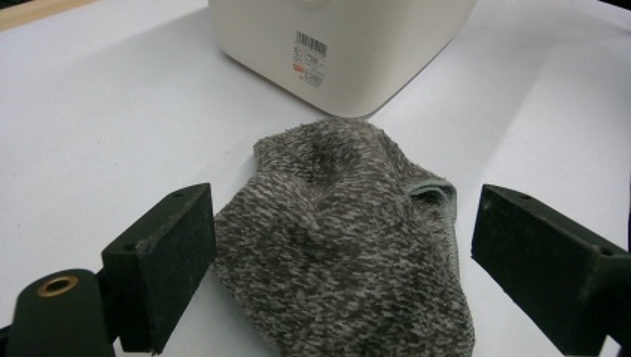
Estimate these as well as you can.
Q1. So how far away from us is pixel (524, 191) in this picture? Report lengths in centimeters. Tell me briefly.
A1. The camera sees pixel (524, 191) at a depth of 23.4cm.

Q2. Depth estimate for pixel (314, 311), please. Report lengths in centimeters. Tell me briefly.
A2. In this image, the depth of pixel (314, 311) is roughly 12.7cm.

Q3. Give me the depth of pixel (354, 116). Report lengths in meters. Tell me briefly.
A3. The range from the camera to pixel (354, 116) is 0.252m.

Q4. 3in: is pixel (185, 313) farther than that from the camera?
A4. yes

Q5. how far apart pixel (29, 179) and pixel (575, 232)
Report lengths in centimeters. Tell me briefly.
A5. In the real scene, pixel (29, 179) and pixel (575, 232) are separated by 26.8cm, point to point.

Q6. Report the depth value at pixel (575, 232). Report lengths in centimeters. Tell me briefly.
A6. From the viewpoint of this photo, pixel (575, 232) is 7.1cm away.

